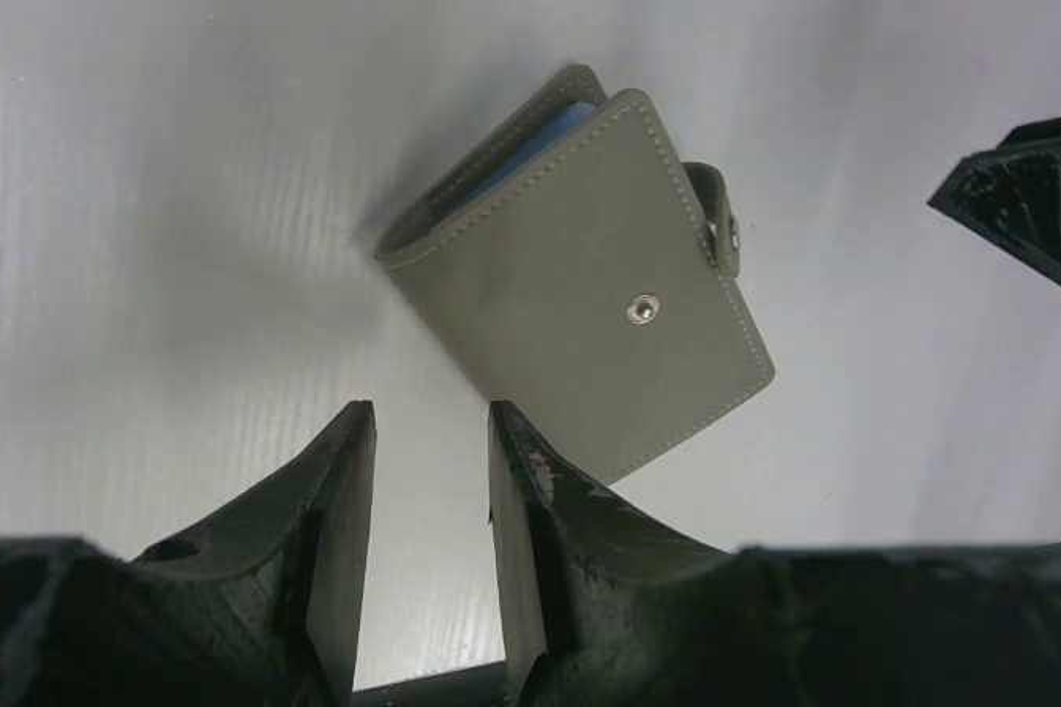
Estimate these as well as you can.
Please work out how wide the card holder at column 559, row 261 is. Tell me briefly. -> Measured across, the card holder at column 559, row 261 comes to 86 millimeters.
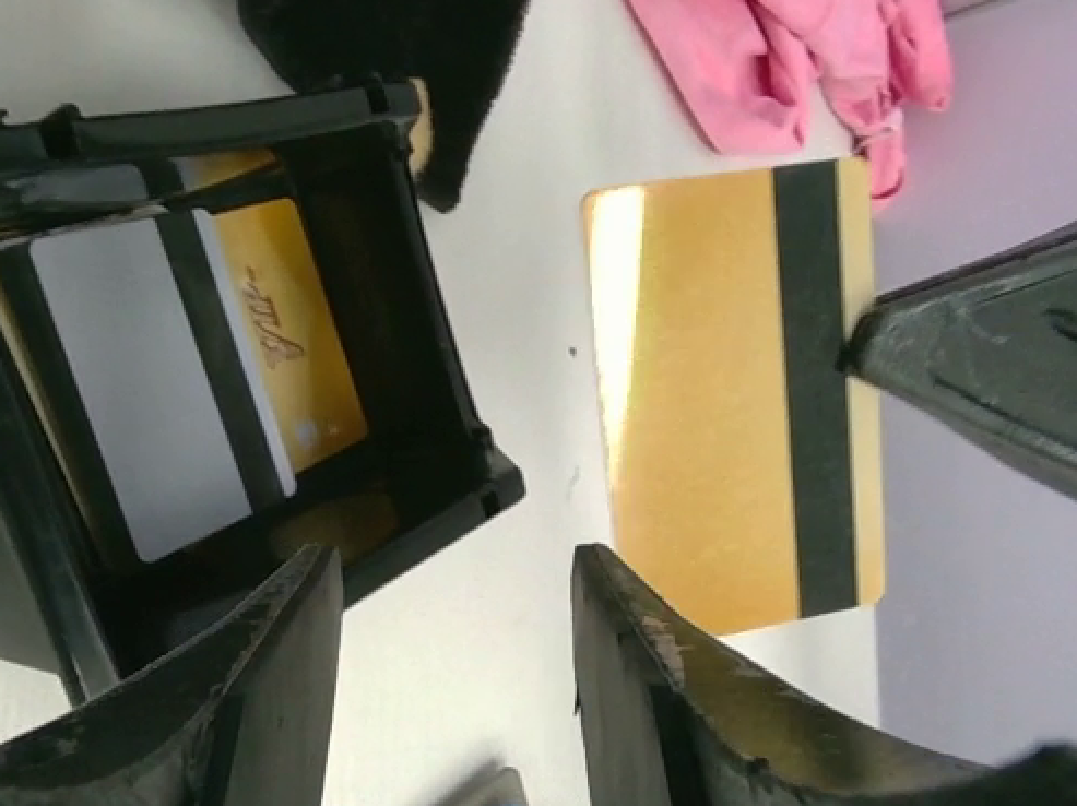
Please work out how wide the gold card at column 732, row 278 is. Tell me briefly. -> Measured across, the gold card at column 732, row 278 comes to 51 millimeters.
